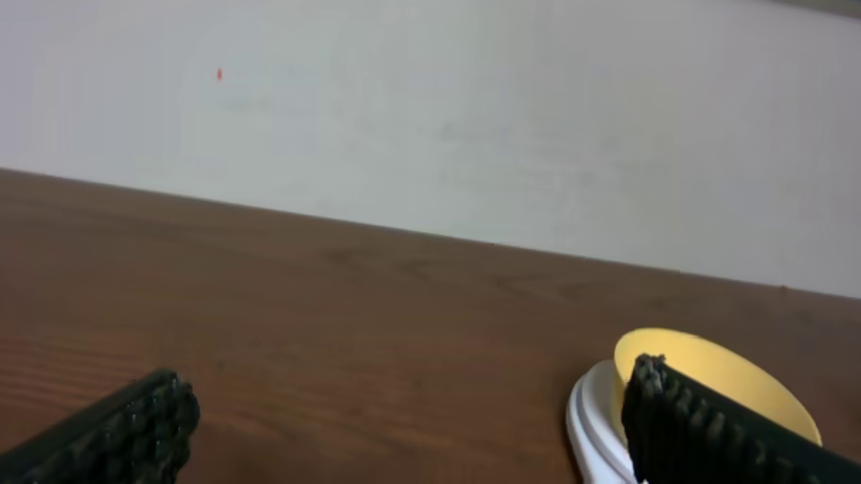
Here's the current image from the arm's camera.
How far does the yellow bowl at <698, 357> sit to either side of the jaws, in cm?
Right by 21.7 centimetres.
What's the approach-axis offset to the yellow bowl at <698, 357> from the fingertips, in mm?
197 millimetres.
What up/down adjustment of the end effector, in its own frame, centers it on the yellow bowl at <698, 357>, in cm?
Down by 16.5 centimetres.
